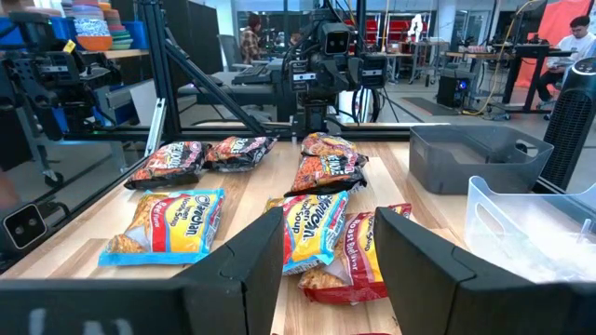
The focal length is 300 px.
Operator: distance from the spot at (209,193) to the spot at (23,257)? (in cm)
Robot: 22.7 cm or so.
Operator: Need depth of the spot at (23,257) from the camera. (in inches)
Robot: Depth: 14.0 in.
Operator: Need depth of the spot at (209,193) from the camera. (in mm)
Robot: I'd say 450 mm.
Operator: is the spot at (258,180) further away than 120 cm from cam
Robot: no
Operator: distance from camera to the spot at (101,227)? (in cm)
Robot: Maybe 40.8 cm.
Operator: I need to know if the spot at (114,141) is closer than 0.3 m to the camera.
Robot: no
